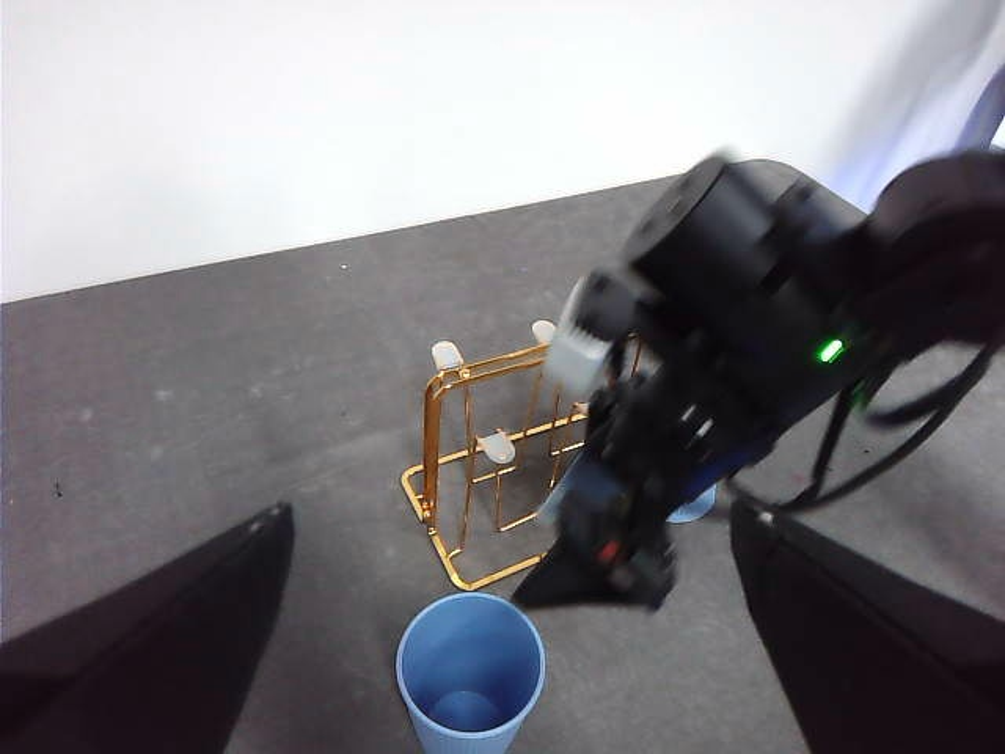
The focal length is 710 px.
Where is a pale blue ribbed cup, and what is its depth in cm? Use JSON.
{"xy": [468, 666], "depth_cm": 47.1}
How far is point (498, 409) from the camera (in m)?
0.697
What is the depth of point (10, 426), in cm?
62.5
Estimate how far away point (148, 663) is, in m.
0.087
